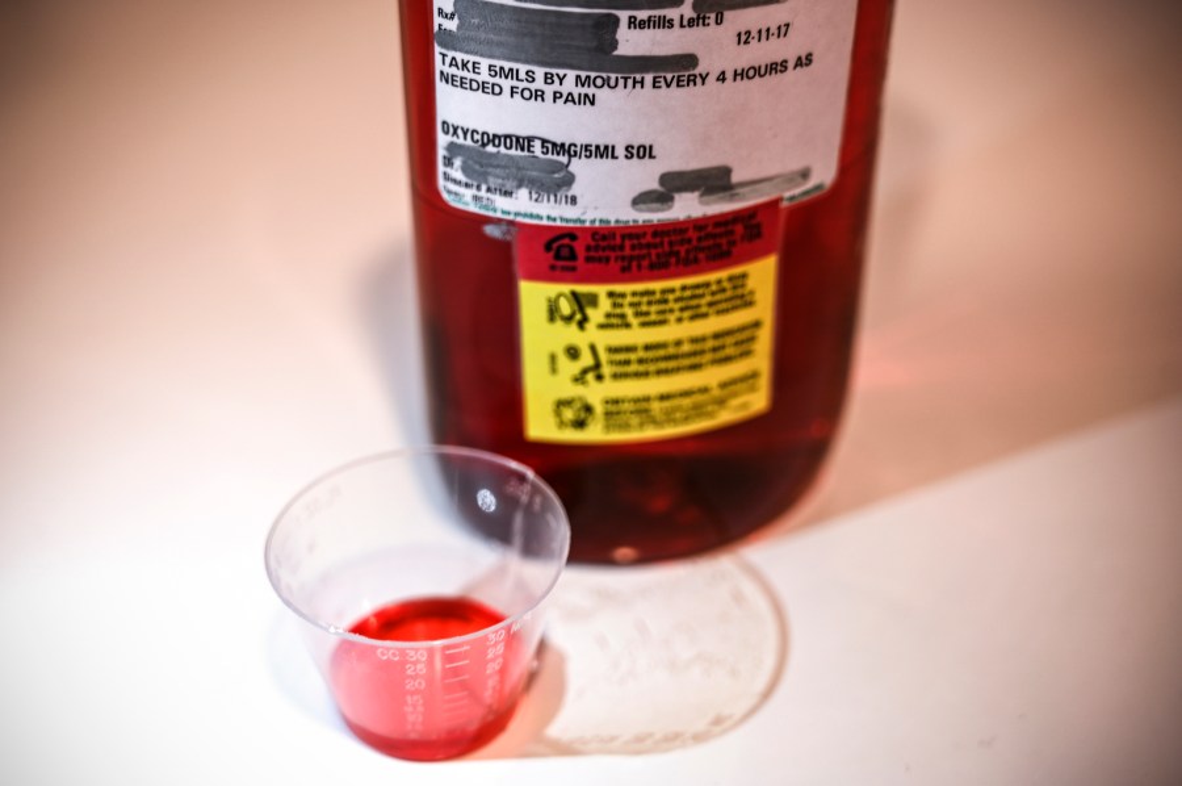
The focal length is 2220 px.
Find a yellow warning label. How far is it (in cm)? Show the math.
Pixel: (646, 355)
Edge pixels: (523, 376), (772, 329)
Span in pixels = √((772 − 523)² + (376 − 329)²) = 253 px
Actual span ≈ 3.4 cm
Distance from the camera = focal length × actual span ÷ span in pixels = 2220 × 3.4 ÷ 253 = 29.8 cm
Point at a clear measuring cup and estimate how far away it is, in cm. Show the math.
Pixel: (420, 592)
Edge pixels: (420, 757), (423, 450)
Span in pixels = √((423 − 420)² + (757 − 450)²) = 307 px
Actual span ≈ 4.2 cm
Distance from the camera = focal length × actual span ÷ span in pixels = 2220 × 4.2 ÷ 307 = 30.4 cm
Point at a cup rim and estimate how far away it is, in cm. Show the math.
Pixel: (405, 455)
Edge pixels: (263, 560), (568, 521)
Span in pixels = √((568 − 263)² + (560 − 521)²) = 307 px
Actual span ≈ 4.1 cm
Distance from the camera = focal length × actual span ÷ span in pixels = 2220 × 4.1 ÷ 307 = 29.6 cm
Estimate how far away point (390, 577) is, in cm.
30.8
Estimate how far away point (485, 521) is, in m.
0.310
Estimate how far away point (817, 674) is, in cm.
29.2
